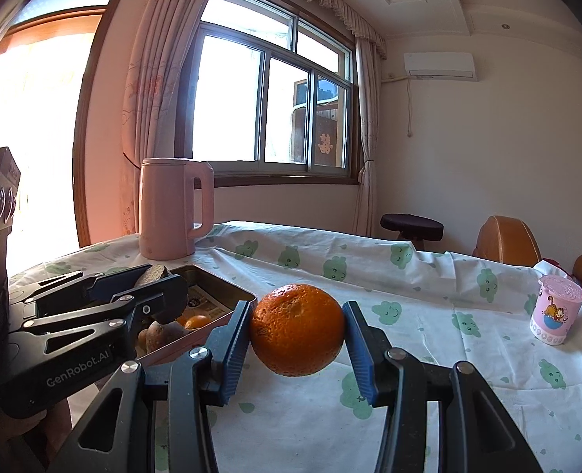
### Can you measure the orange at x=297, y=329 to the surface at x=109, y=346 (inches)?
Approximately 3 inches

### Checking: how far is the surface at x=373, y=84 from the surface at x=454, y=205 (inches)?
Approximately 58 inches

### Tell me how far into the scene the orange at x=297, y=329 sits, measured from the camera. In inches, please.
Approximately 4 inches

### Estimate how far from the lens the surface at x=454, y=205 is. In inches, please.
Approximately 78 inches

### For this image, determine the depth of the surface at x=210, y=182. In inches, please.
Approximately 18 inches

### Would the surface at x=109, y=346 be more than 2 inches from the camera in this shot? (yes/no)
Yes

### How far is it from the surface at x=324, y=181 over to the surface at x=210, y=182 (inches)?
Approximately 65 inches

